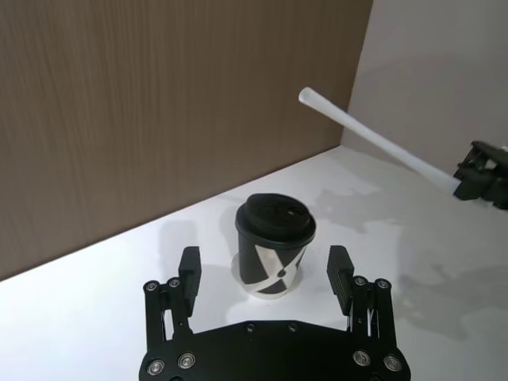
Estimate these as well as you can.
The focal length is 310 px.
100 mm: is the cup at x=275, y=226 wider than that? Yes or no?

no

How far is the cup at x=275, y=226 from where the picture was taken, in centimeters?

The camera is 31.0 cm from the cup at x=275, y=226.

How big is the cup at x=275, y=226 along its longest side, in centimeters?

That's around 12.0 cm.

